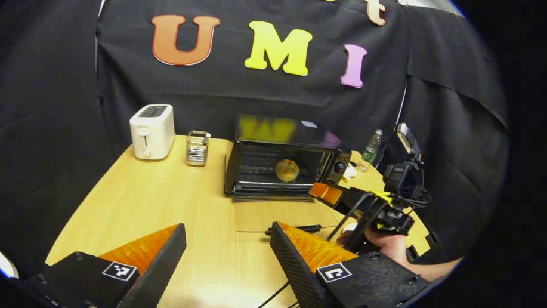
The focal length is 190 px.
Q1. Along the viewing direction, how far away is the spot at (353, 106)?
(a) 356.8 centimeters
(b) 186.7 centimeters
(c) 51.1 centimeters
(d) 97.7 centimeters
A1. (d)

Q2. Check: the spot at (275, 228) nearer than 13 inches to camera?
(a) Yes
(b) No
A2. (a)

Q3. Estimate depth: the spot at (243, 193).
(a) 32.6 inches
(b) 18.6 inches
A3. (b)

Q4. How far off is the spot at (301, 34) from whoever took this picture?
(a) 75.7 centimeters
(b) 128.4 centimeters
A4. (a)

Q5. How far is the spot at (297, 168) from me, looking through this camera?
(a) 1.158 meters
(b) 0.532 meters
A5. (b)

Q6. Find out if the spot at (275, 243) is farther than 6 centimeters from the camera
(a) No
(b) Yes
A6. (b)

